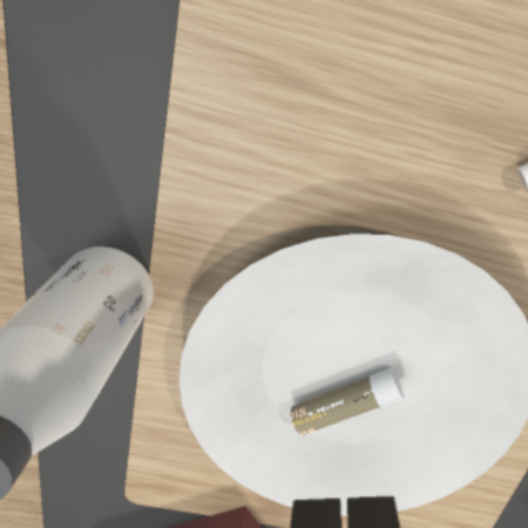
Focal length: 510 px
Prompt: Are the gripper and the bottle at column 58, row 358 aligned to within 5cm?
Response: No

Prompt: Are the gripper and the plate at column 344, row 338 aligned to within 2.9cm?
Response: No

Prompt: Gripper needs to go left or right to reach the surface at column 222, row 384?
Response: Left

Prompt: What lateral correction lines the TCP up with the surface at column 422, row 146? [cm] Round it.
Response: Right: 4cm

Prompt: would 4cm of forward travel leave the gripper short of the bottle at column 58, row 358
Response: Yes

